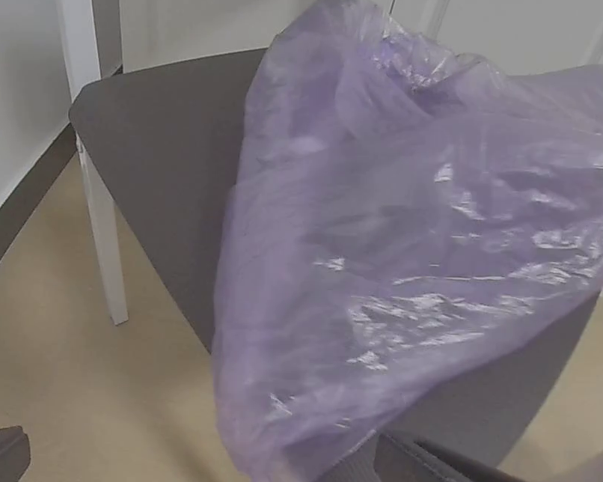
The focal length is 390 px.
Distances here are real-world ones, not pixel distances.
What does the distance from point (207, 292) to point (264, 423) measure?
81mm

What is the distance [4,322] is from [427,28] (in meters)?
0.83

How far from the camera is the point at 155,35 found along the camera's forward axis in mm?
531

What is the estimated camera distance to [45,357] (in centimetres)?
51.5

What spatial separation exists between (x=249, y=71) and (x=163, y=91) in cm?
9.0

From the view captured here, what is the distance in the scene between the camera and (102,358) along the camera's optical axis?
21.50 inches

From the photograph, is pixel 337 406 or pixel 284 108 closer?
pixel 337 406

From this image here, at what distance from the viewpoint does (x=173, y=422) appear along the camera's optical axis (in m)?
0.52

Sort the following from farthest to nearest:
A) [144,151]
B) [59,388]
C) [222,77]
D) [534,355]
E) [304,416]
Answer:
[59,388] → [222,77] → [144,151] → [534,355] → [304,416]

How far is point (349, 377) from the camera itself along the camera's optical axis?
0.12 m

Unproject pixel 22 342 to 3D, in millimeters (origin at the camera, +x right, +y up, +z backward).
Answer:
(-451, -172, -517)

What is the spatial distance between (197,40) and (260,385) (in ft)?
1.88

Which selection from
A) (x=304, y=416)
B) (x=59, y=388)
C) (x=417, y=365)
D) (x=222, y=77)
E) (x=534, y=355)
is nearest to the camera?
(x=304, y=416)

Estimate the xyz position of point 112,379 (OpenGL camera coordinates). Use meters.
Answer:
(-0.285, -0.218, -0.530)

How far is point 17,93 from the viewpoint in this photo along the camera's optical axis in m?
0.57

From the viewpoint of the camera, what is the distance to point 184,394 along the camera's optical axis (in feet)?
1.80

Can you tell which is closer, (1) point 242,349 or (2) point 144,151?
(1) point 242,349

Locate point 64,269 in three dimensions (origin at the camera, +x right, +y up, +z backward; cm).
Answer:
(-44.1, -5.3, -63.6)

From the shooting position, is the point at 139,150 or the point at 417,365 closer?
the point at 417,365

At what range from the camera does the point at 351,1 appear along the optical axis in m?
0.26

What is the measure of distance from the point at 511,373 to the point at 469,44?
536 millimetres

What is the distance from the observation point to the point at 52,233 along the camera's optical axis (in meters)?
0.68

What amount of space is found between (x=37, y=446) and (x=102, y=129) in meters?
0.48
